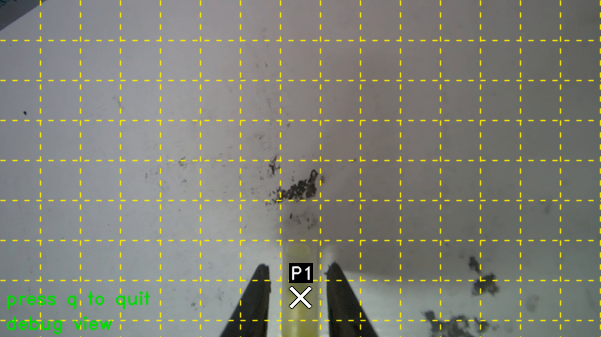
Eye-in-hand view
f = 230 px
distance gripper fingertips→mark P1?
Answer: 1.0 centimeters
